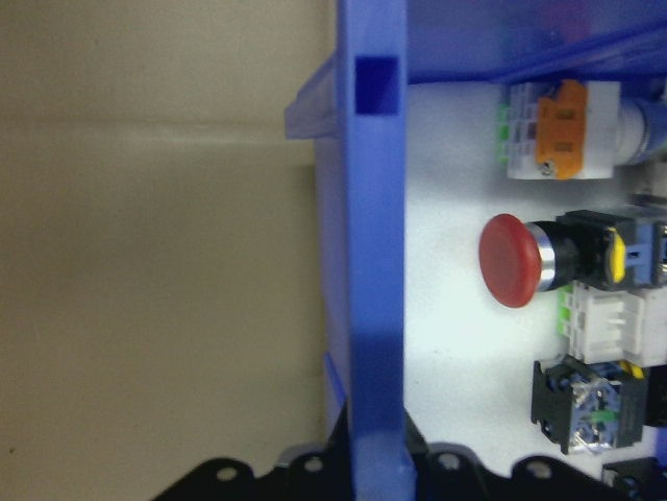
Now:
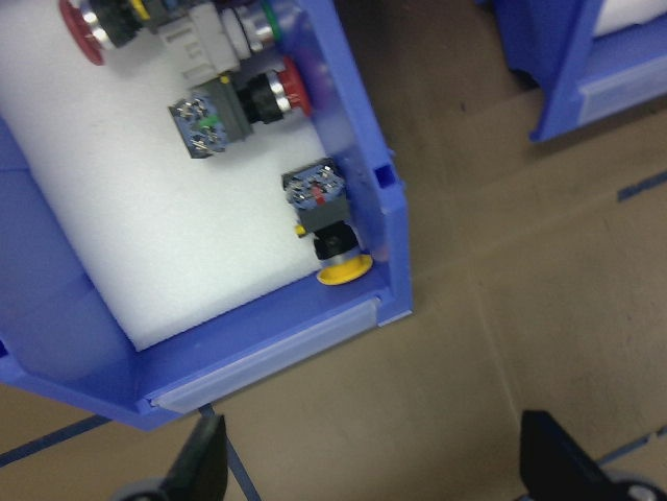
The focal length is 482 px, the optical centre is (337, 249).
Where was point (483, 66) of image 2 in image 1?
out of view
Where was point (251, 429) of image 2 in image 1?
out of view
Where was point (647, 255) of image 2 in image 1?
out of view
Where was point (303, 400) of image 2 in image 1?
out of view
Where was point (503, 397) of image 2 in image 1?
out of view
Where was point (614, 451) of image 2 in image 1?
out of view
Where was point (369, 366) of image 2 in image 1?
out of view
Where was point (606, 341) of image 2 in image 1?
out of view
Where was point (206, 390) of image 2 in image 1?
out of view
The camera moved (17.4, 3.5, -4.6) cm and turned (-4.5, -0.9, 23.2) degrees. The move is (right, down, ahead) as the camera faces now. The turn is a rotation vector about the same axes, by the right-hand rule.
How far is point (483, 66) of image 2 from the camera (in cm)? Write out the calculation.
In image 1: out of view, so can't triangulate
Estimated depth ≈ 35.0 cm
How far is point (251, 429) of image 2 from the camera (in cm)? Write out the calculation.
In image 1: out of view, so can't triangulate
Estimated depth ≈ 38.6 cm
